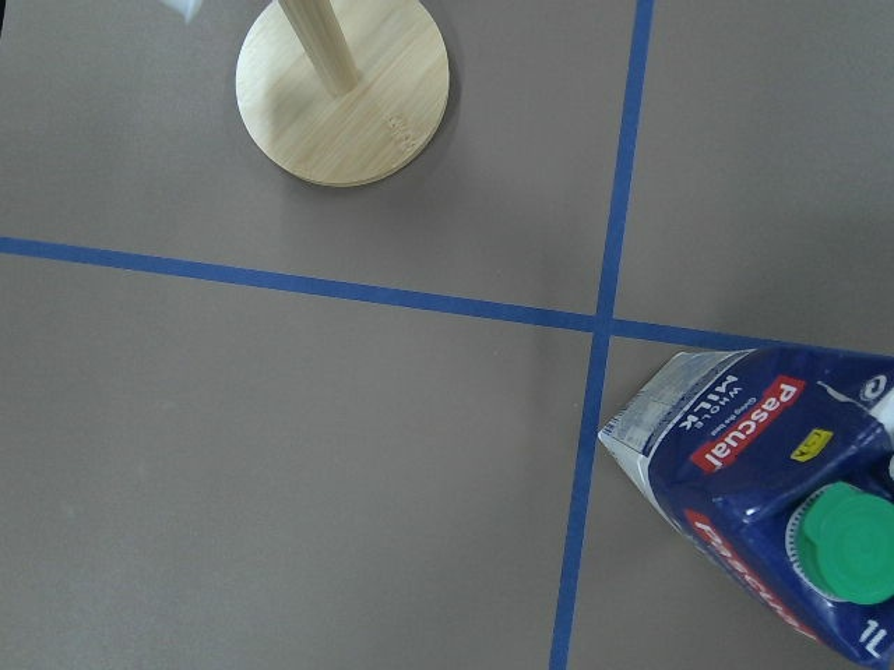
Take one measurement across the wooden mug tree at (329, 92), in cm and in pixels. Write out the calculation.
True span ≈ 12.4 cm
Endpoints: (236, 92), (447, 92)
Span in pixels = 447 − 236 = 211 px
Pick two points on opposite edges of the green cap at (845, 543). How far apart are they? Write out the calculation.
True span ≈ 3.1 cm
Endpoints: (845, 483), (845, 599)
Span in pixels = 599 − 483 = 116 px
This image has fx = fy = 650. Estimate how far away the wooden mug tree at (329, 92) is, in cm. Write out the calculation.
Depth = focal length × true span / span in pixels = 650 × 12.4 / 211 = 38.2 cm
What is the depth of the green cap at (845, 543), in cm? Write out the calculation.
Depth = focal length × true span / span in pixels = 650 × 3.1 / 116 = 17.4 cm
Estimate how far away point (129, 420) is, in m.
0.390
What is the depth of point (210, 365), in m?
0.390
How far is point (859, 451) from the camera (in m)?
0.181
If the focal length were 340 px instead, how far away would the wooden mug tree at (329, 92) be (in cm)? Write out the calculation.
Depth = focal length × true span / span in pixels = 340 × 12.4 / 211 = 20.0 cm
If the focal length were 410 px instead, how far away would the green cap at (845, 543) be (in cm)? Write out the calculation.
Depth = focal length × true span / span in pixels = 410 × 3.1 / 116 = 11.0 cm
